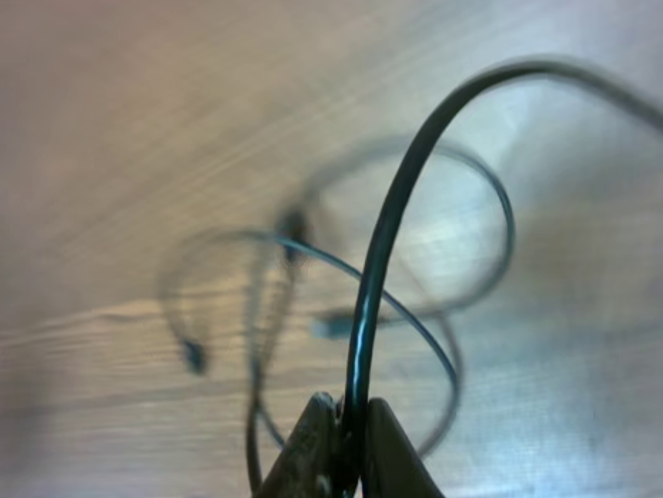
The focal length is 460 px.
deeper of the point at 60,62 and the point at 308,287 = The point at 60,62.
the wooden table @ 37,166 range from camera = 38 cm.
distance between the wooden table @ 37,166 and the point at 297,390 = 28 cm.
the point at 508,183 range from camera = 24 cm.
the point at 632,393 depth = 24 cm.
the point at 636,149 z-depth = 22 cm.
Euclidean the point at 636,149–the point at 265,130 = 21 cm.
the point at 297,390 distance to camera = 32 cm.
